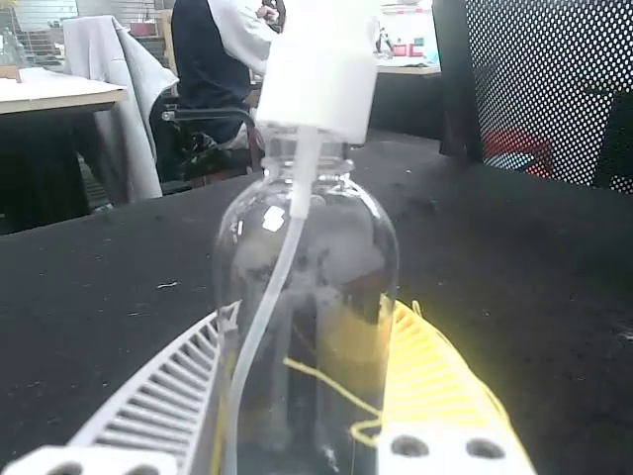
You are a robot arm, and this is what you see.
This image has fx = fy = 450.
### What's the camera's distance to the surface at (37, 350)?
8.4 inches

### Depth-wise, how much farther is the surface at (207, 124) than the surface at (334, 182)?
54.7 inches

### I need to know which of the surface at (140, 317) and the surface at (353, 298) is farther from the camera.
The surface at (140, 317)

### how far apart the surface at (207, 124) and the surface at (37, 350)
53.0 inches

